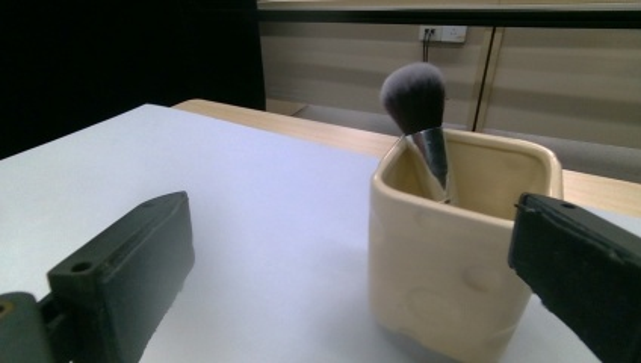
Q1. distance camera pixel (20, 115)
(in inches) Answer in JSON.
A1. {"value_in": 32.0}

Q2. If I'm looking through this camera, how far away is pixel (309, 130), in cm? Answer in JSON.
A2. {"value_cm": 51.9}

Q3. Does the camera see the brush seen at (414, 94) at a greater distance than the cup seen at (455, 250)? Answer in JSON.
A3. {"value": true}

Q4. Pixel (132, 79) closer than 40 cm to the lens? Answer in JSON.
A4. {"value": false}

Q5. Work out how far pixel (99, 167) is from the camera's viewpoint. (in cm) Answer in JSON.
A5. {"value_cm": 41.7}

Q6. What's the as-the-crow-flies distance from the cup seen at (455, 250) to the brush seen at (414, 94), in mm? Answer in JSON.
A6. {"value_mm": 83}

